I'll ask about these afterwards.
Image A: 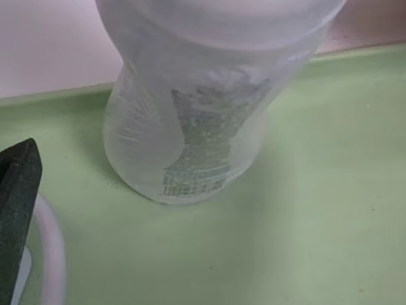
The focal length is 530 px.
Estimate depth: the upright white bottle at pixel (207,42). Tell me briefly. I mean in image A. Somewhere near 3.2 inches.
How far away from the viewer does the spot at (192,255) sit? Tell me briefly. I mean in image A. Maybe 7.1 inches.
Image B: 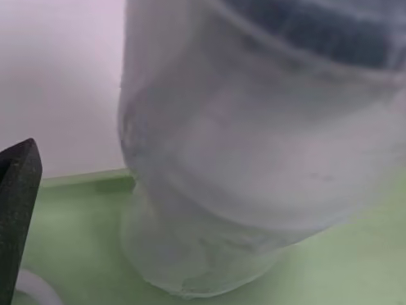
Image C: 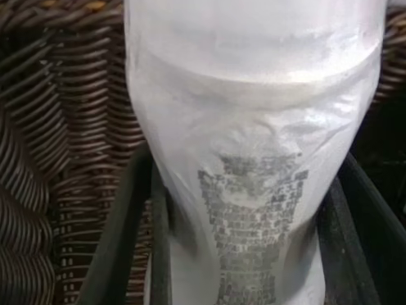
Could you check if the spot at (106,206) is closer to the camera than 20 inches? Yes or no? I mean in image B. yes
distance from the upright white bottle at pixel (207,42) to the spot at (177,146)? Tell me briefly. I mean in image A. Somewhere around 1.9 inches.
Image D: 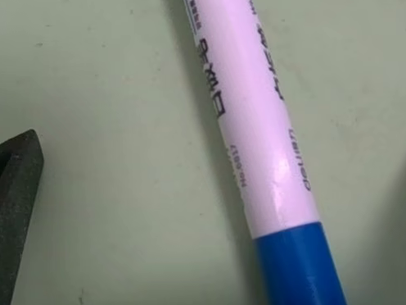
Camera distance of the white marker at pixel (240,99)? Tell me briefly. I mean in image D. Maybe 4.2 inches.
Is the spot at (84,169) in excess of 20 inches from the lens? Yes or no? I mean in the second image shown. no
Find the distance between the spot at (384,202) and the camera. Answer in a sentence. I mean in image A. The spot at (384,202) sits about 7.6 inches away.
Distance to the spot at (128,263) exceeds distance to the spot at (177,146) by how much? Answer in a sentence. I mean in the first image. My estimate is 2.0 inches.
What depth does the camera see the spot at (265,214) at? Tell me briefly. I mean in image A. Roughly 7.4 inches.
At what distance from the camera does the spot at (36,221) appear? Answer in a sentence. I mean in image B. The camera is 7.0 inches from the spot at (36,221).
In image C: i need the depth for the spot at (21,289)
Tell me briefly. Around 8.2 inches.
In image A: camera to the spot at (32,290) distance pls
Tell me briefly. 6.7 inches or so.
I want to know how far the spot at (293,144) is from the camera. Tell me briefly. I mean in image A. Looks like 7.7 inches.
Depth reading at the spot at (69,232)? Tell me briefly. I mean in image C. Close to 10.1 inches.
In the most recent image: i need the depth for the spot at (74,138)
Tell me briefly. 4.7 inches or so.
